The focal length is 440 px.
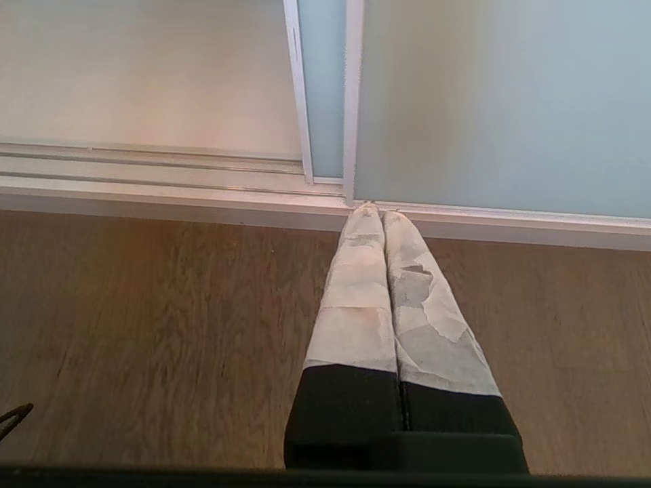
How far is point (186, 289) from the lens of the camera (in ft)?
2.438

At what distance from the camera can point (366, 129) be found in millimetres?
567

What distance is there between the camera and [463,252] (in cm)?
76.3

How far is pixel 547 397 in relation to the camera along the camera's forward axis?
65.9 cm

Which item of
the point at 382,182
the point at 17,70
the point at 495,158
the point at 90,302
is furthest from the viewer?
the point at 17,70

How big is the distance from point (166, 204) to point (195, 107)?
0.653 ft

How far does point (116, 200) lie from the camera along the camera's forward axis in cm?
76.9

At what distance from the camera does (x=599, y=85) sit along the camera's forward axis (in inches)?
18.46

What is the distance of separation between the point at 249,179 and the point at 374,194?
22.2cm

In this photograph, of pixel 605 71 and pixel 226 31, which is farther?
pixel 226 31

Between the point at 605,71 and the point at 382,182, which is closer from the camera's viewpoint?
the point at 605,71

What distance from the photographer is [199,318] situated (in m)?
0.721

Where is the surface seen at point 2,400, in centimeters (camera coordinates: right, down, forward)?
(-49.0, 23.7, 67.0)

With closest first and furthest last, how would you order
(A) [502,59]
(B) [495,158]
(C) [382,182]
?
(A) [502,59]
(B) [495,158]
(C) [382,182]

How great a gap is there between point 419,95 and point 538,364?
0.465 meters

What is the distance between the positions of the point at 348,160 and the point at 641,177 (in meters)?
0.415

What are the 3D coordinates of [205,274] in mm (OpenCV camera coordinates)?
(-205, 53, 755)

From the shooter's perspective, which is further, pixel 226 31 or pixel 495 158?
pixel 226 31

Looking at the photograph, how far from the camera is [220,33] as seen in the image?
0.909 m

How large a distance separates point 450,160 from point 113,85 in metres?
0.658

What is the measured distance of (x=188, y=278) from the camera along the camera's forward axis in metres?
0.752

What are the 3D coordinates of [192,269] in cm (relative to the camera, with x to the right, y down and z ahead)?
(-22.9, 4.4, 75.9)

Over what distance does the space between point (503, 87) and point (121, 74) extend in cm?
72.3
